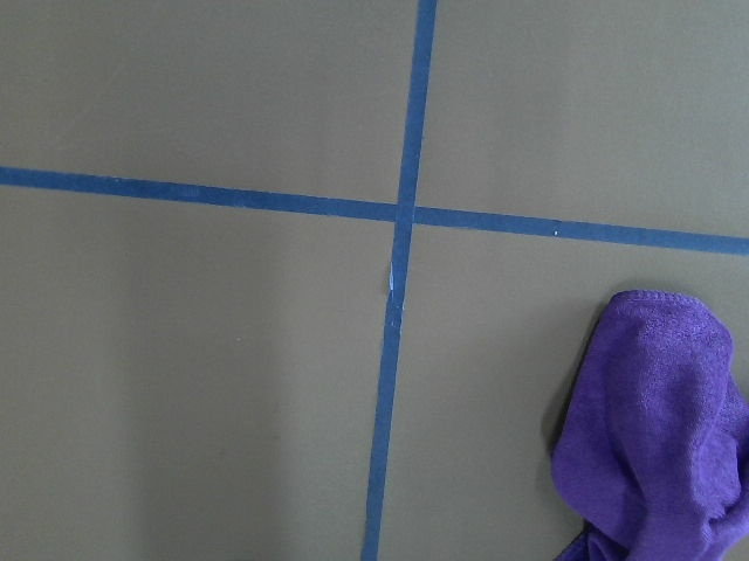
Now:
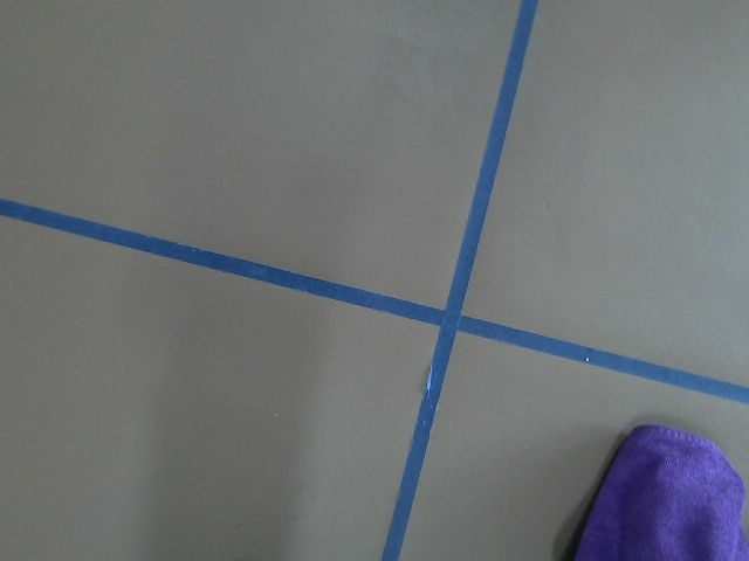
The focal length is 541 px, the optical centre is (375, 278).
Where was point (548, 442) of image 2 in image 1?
[524, 324]
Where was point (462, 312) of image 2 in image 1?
[416, 203]
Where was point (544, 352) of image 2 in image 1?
[509, 232]
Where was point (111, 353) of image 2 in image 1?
[55, 303]
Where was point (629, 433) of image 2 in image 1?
[607, 301]
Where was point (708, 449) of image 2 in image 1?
[691, 306]
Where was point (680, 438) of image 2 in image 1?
[660, 299]
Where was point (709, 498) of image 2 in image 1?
[694, 355]
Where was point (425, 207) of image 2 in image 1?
[358, 93]
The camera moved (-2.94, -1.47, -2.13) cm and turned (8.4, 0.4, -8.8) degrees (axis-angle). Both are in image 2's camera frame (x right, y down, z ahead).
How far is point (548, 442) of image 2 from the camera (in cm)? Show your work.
In image 1: (524, 324)
Lens distortion: small
With the camera's turn undone = (524, 324) rotated by (-8.4, -0.4, 8.8) degrees = (509, 428)
Parallax in x = 509 - 548 = -39 px
Pixels from centre = 509 - 375 = 134 px
Depth = (focal length × move right - pixels from centre × move ahead) / parallax = (541 × (-2.94) - 134 × (-2.13)) / (-39) = (-1590.54 - (-285.42)) / (-39) = -1305.12 / (-39) = 33.5 cm
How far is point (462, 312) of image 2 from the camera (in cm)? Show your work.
In image 1: (416, 203)
Lens distortion: small
With the camera's turn undone = (416, 203) rotated by (-8.4, -0.4, 8.8) degrees = (417, 289)
Parallax in x = 417 - 462 = -45 px
Pixels from centre = 417 - 375 = 42 px
Depth = (focal length × move right - pixels from centre × move ahead) / parallax = (541 × (-2.94) - 42 × (-2.13)) / (-45) = (-1590.54 - (-89.46)) / (-45) = -1501.08 / (-45) = 33.4 cm
